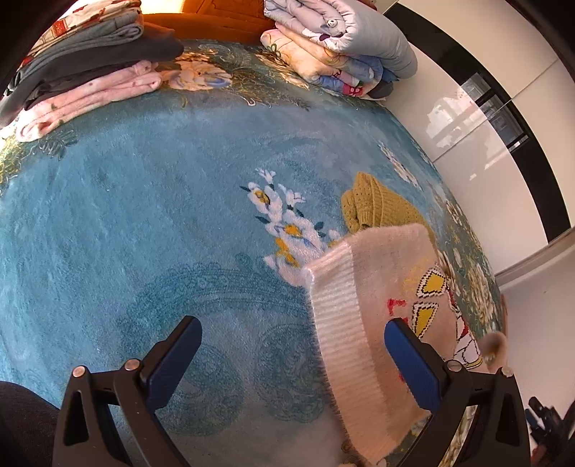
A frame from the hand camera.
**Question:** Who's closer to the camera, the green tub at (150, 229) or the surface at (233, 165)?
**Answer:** Not visible

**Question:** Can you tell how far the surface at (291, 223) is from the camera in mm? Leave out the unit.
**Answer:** 305

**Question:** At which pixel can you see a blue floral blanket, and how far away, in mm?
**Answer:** (144, 216), 205 mm

